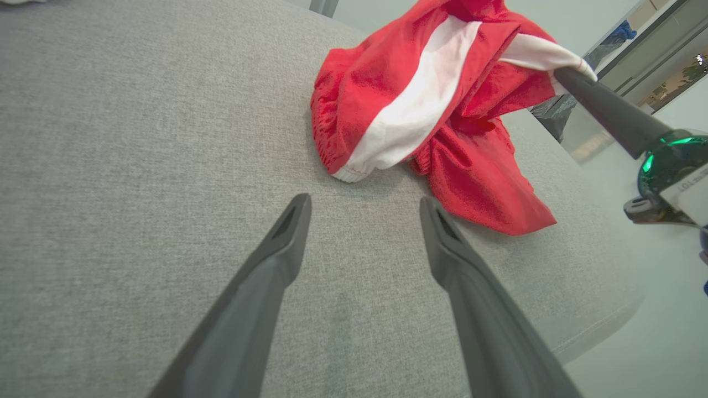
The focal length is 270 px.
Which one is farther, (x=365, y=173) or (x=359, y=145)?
(x=365, y=173)

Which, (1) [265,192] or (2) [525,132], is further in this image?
(2) [525,132]

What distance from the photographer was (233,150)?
0.520 feet

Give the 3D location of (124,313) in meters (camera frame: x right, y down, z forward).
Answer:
(-0.091, 0.049, 0.103)

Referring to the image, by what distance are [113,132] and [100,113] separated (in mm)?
14

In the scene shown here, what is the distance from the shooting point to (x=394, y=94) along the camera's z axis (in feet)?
0.496

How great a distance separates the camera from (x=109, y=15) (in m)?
0.176

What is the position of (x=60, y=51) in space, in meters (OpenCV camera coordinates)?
(-0.168, -0.080, 0.143)

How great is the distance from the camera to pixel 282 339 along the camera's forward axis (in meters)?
0.125

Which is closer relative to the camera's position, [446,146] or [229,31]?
[446,146]

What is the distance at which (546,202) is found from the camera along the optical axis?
1.041 feet

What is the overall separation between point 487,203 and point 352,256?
110 millimetres

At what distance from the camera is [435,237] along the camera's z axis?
8.5 centimetres

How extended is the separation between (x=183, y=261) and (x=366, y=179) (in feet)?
0.395

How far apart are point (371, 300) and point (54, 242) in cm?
14.7

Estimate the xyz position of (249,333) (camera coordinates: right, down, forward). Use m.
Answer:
(-0.024, 0.032, 0.061)

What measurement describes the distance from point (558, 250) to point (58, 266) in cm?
37.3

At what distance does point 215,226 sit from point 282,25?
23.6 cm

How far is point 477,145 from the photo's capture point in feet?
0.718

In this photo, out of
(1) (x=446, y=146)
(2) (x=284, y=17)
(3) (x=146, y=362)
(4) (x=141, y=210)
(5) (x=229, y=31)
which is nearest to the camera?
(3) (x=146, y=362)

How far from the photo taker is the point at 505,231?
20.6 cm

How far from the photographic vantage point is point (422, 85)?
0.512ft

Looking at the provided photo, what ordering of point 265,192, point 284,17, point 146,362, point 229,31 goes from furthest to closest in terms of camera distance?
point 284,17
point 229,31
point 265,192
point 146,362
